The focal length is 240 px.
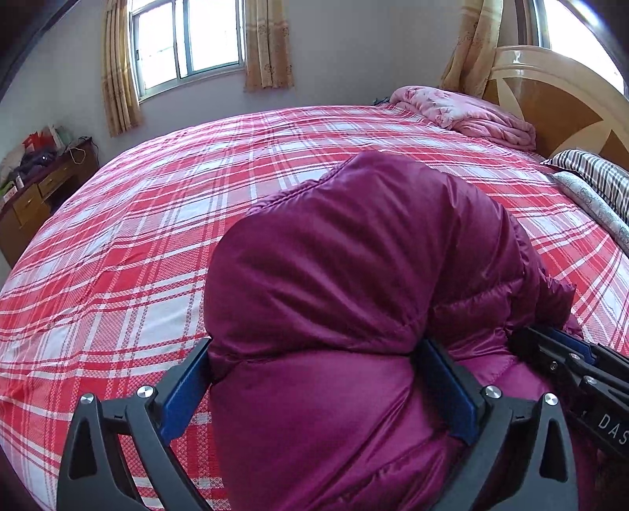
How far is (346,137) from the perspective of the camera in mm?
463

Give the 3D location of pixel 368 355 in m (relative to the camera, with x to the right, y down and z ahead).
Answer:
(0.020, 0.033, 0.088)

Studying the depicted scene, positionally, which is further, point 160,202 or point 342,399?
point 160,202

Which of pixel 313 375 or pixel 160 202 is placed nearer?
pixel 313 375

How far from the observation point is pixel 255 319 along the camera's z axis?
0.087 m

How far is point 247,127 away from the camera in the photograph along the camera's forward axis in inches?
25.89

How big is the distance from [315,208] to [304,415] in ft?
0.242

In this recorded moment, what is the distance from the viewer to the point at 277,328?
3.36 inches

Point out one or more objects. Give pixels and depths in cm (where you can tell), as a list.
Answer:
- puffy magenta jacket (354, 275): 8.8 cm
- headboard (558, 106)
- wooden desk (35, 189)
- pink quilt (463, 113): 56.6 cm
- bed (157, 219): 26.1 cm

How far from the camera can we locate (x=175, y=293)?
172 millimetres

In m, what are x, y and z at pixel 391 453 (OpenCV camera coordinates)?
(0.026, 0.063, 0.063)

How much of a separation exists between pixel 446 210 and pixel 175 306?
0.614ft

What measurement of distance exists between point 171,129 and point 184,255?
1.988m

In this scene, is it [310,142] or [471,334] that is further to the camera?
[310,142]

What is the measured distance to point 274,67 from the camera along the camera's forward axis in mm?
1244

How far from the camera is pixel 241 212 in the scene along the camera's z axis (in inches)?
9.93

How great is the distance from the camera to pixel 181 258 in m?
0.203
